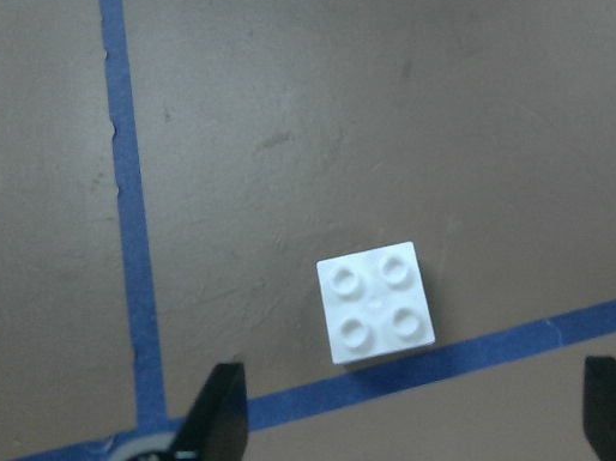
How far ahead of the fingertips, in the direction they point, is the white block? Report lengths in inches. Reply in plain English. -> Looking down the gripper's axis, the fingertips are behind the white block by 0.5 in.
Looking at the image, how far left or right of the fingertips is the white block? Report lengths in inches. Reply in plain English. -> The side offset from the fingertips to the white block works out to 0.4 in to the left.
